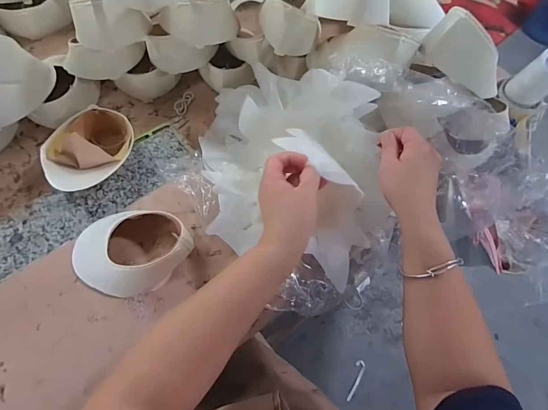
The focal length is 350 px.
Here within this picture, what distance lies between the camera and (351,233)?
42.1cm

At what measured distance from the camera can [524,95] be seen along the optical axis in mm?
563

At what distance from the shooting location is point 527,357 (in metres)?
1.079

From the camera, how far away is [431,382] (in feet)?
1.200

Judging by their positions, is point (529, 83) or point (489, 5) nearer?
point (529, 83)

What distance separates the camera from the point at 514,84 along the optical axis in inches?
22.35

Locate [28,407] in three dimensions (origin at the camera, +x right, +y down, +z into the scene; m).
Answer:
(-0.255, 0.211, 0.364)

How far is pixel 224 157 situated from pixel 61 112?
0.812ft

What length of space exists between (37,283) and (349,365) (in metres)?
0.916

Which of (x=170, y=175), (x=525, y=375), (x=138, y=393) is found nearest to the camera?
(x=138, y=393)

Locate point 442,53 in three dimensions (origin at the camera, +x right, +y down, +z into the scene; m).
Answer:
(0.203, -0.182, 0.420)

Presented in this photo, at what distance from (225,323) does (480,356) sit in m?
0.260

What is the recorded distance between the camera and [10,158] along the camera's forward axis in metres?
0.515

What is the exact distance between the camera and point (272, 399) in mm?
390

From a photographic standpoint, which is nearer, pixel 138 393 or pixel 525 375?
pixel 138 393

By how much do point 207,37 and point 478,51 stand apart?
13.24 inches

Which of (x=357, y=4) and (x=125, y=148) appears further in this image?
(x=125, y=148)

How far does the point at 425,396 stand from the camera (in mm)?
374

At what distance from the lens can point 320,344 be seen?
1.077 m

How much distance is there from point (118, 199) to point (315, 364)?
2.690 feet

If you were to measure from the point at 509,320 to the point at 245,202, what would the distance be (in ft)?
3.553

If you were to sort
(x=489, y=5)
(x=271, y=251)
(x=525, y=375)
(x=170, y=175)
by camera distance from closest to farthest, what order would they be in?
(x=271, y=251) → (x=170, y=175) → (x=525, y=375) → (x=489, y=5)

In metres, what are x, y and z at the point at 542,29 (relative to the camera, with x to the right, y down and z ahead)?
(1.272, -0.830, 1.652)
